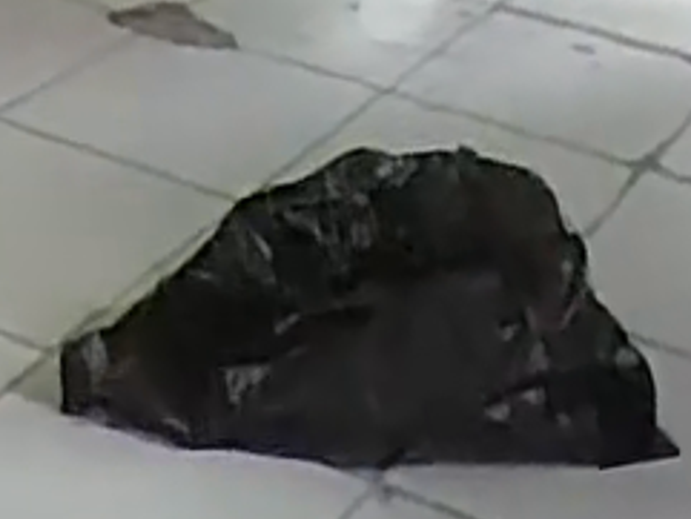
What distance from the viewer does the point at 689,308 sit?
107.5cm

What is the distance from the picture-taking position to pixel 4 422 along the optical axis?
2.829ft

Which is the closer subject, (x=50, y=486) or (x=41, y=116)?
(x=50, y=486)

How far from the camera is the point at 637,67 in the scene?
1.36 m

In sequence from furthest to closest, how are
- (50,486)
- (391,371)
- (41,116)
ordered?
(41,116), (391,371), (50,486)

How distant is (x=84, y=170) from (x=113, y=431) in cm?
29.6

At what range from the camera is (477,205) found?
93.6 cm

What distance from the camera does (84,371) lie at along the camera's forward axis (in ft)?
2.92

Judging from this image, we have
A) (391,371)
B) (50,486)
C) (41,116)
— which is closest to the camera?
(50,486)

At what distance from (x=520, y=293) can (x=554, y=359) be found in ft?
0.16

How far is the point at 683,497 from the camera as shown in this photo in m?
0.88

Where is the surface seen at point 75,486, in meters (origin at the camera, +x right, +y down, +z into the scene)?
(-0.131, 0.110, 0.823)

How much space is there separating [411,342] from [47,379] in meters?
0.20

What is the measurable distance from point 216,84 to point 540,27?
0.30m

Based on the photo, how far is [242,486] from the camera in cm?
84.9

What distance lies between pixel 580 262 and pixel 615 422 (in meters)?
0.09

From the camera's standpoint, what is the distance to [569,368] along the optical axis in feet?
2.96

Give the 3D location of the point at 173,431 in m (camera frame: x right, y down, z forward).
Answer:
(-0.091, 0.091, 0.893)

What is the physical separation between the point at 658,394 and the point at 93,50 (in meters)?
0.58

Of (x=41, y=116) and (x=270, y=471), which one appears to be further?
(x=41, y=116)

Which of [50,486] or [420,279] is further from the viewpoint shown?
[420,279]

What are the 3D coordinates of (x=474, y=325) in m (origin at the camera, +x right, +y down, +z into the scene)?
(0.069, 0.035, 0.912)

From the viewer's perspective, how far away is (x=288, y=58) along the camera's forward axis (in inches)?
51.65
